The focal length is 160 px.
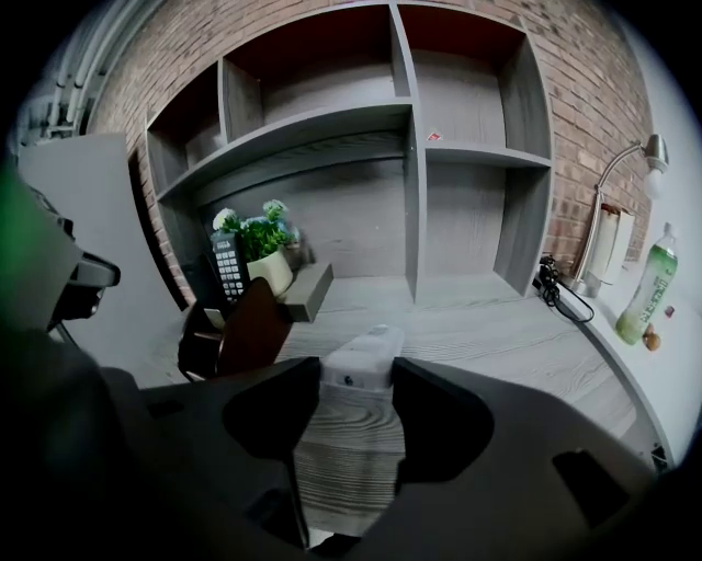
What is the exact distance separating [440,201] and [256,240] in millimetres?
392

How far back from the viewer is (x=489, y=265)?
1.244 feet

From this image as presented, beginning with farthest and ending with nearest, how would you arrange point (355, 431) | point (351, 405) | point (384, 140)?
point (384, 140)
point (351, 405)
point (355, 431)

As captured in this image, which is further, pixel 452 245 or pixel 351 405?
pixel 452 245

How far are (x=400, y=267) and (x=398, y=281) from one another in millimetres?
38

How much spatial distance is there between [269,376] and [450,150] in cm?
31.2

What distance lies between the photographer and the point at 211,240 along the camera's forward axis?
448 millimetres

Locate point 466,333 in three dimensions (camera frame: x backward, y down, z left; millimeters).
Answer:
(-236, 89, -185)

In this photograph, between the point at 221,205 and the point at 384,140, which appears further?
the point at 221,205

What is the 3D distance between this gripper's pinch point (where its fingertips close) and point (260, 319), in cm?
17.2

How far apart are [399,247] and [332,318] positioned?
23.2 centimetres

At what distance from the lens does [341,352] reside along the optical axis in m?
0.105

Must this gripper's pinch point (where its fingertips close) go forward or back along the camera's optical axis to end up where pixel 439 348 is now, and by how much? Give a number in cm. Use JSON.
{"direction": "forward", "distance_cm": 11.7}

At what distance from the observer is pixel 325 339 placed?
27.4 cm

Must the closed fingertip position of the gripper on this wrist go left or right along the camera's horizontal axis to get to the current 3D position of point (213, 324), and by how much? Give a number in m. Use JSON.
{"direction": "left", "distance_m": 0.199}

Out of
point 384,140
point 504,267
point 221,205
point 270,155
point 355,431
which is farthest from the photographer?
point 221,205

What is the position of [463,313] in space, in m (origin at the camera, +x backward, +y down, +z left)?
(-0.275, 0.064, -0.205)

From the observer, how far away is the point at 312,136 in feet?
0.814

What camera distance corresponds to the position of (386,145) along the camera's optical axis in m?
0.272

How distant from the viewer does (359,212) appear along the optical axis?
1.203ft

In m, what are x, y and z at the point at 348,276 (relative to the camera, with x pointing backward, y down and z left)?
(-0.457, -0.009, 0.016)

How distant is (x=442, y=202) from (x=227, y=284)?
446 mm

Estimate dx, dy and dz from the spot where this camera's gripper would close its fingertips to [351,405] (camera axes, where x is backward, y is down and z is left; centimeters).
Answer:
(-6.6, 10.0, -0.4)

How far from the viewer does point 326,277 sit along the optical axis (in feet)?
1.337

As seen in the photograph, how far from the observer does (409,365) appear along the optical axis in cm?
8.4

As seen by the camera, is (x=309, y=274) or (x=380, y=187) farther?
(x=309, y=274)

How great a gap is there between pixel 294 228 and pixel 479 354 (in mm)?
396
